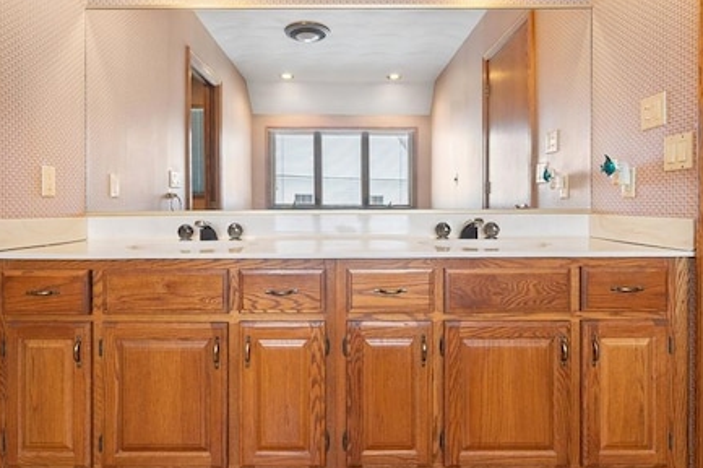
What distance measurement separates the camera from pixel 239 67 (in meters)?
2.32

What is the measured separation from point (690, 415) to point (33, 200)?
2.29 meters

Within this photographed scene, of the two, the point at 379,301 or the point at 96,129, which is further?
the point at 96,129

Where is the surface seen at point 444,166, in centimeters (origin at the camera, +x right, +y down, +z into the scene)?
(38, -28, 234)

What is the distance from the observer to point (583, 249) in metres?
1.88

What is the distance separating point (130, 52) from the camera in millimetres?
2289

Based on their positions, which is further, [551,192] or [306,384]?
[551,192]

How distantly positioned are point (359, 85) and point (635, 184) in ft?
3.66

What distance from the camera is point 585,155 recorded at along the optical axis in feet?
7.72

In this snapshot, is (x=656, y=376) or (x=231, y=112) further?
(x=231, y=112)

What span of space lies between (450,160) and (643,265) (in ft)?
2.78

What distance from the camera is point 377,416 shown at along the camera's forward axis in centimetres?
177

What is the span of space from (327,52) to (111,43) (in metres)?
0.90

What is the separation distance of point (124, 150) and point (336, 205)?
923 mm

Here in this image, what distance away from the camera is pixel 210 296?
5.70 ft

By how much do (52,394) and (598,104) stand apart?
88.7 inches

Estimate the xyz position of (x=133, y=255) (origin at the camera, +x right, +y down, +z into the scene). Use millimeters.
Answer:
(-673, 67, 1722)

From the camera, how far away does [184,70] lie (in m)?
2.31

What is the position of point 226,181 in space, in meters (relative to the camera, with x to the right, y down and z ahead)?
(-0.52, -0.22, 2.32)

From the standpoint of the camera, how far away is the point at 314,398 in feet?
5.74

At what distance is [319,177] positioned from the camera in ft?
7.62
